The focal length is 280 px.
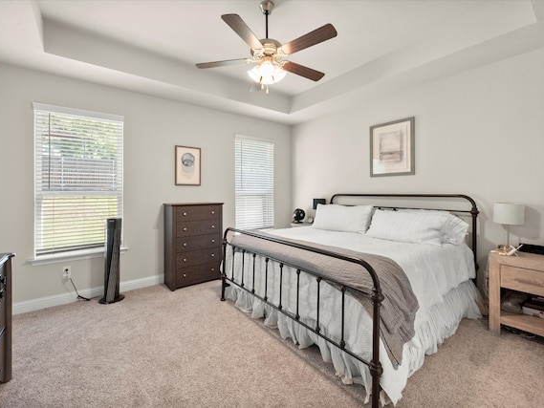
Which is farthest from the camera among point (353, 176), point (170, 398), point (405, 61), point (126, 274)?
point (353, 176)

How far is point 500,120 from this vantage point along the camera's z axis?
110 inches

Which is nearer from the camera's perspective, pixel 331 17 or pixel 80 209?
pixel 331 17

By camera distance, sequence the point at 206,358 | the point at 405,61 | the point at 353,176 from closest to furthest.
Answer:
the point at 206,358 → the point at 405,61 → the point at 353,176

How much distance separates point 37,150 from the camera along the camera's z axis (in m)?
2.90

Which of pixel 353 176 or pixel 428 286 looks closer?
pixel 428 286

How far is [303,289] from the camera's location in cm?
216

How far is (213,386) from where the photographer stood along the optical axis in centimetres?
178

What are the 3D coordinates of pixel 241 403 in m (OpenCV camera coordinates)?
(-0.18, 1.19, 1.63)

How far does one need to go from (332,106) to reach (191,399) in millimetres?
3856

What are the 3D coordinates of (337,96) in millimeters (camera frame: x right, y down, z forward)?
(878, -1450, 3737)

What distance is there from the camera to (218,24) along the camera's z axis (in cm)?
256

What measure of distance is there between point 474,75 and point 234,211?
3509 mm

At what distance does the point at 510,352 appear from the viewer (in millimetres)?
2156

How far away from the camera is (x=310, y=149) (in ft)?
15.9

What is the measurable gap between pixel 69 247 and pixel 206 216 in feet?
5.22

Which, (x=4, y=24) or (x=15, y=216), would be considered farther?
(x=15, y=216)

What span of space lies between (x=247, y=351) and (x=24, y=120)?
3.18m

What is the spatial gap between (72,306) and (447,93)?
15.9 ft

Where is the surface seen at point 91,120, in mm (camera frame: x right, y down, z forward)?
(-2128, -978, 3219)

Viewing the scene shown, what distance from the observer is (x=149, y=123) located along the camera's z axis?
3626mm

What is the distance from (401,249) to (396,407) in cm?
122

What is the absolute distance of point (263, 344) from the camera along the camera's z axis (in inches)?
88.9
